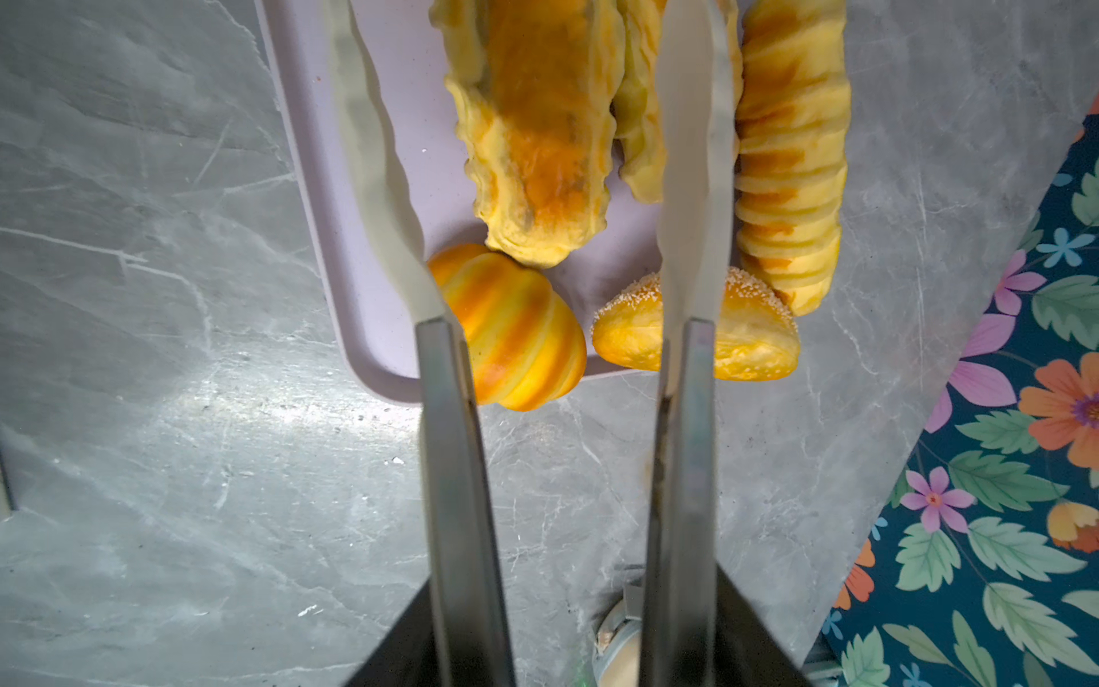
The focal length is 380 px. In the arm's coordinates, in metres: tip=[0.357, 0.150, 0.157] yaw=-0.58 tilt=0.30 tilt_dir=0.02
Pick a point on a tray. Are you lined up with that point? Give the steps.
Tray: at (620, 256)
Going straight down, the gripper lands at: (522, 388)
Error right in the picture ≈ 0.064 m
Error up in the picture ≈ 0.049 m
Picture right, in the arm's axes = (cos(yaw), sin(yaw)) = (cos(-0.58), sin(-0.58)) = (0.836, -0.548)
Picture up, in the arm's axes = (-sin(yaw), cos(yaw)) = (0.548, 0.836)
Move = error right * picture right + error up * picture up = 0.064 * (0.836, -0.548) + 0.049 * (0.548, 0.836) = (0.080, 0.006) m
New position = tip + move = (0.357, 0.150) + (0.080, 0.006) = (0.437, 0.156) m
Length of the move = sqrt(0.080^2 + 0.006^2) = 0.080 m
Lined up (within 0.02 m)? 0.080 >= 0.02, so no
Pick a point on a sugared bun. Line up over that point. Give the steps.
Sugared bun: at (757, 347)
Going straight down, the gripper lands at: (522, 388)
Error right in the picture ≈ 0.117 m
Error up in the picture ≈ 0.012 m
Picture right, in the arm's axes = (cos(yaw), sin(yaw)) = (cos(-0.58), sin(-0.58)) = (0.836, -0.548)
Picture up, in the arm's axes = (-sin(yaw), cos(yaw)) = (0.548, 0.836)
Move = error right * picture right + error up * picture up = 0.117 * (0.836, -0.548) + 0.012 * (0.548, 0.836) = (0.104, -0.054) m
New position = tip + move = (0.357, 0.150) + (0.104, -0.054) = (0.461, 0.096) m
Length of the move = sqrt(0.104^2 + (-0.054)^2) = 0.117 m
Lined up before the move (within 0.02 m)? 0.117 >= 0.02, so no
